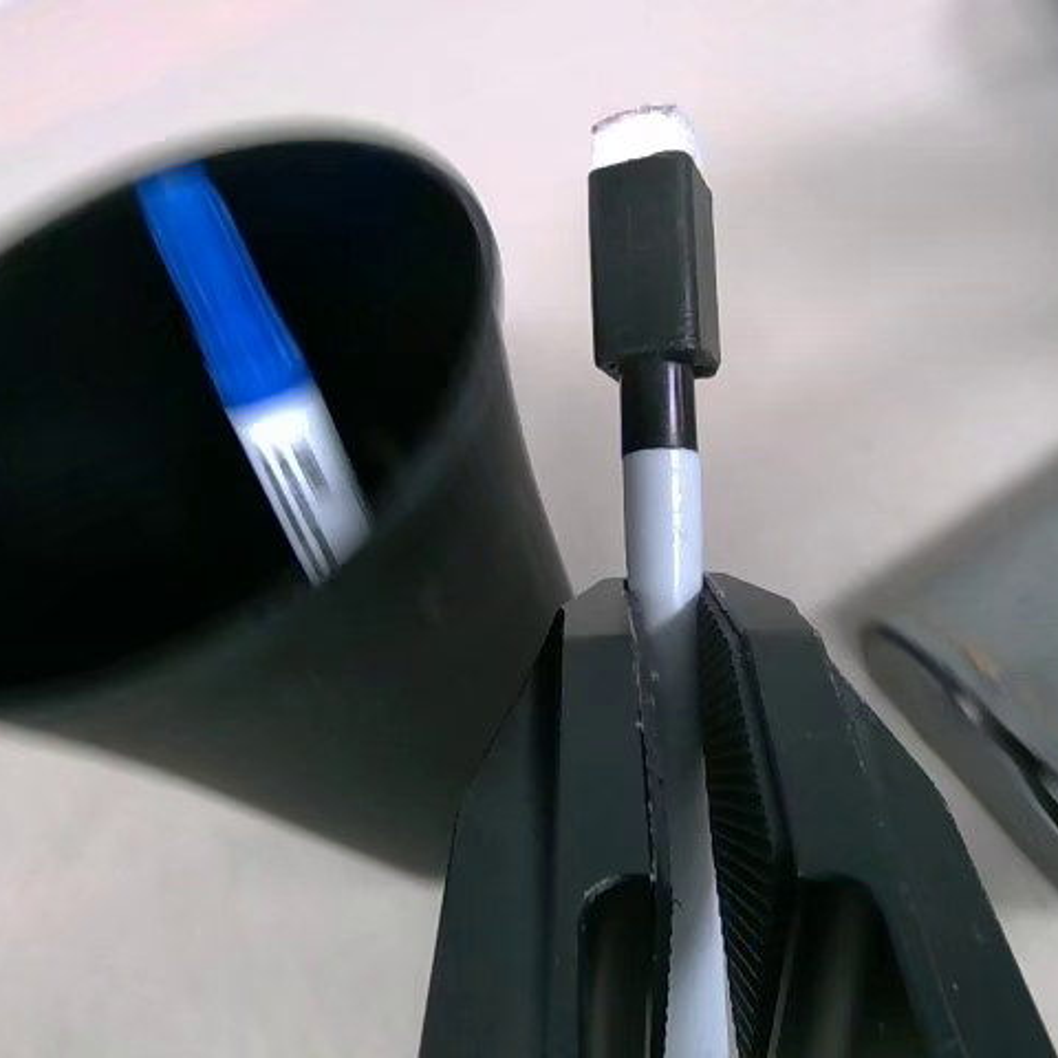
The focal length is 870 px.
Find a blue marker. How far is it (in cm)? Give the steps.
Pixel: (263, 380)
Endpoints: (217, 388), (297, 350)
Size in the image = √((297 - 217)² + (388 - 350)²) = 89 px
Real size ≈ 1.3 cm
Distance from the camera = focal length · real size / size in the image = 870 · 1.3 / 89 = 12.7 cm
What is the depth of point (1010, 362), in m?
0.220
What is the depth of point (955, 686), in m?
0.154
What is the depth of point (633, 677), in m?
0.072
